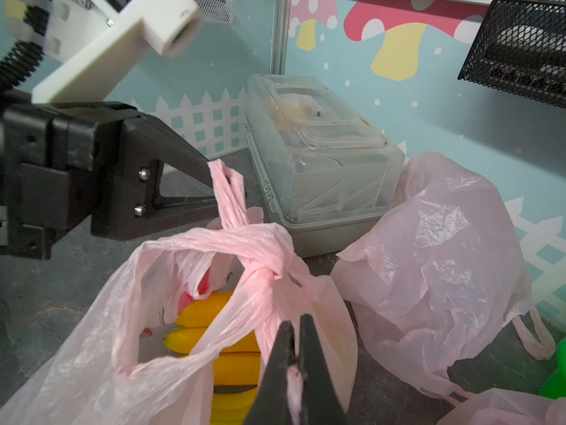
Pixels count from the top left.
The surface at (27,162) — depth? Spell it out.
Ten centimetres
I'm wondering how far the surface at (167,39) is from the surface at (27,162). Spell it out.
Eight centimetres
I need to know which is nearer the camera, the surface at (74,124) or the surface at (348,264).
The surface at (74,124)
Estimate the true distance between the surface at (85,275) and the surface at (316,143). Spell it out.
Forty-three centimetres
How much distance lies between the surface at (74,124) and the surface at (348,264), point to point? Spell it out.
Thirty-one centimetres
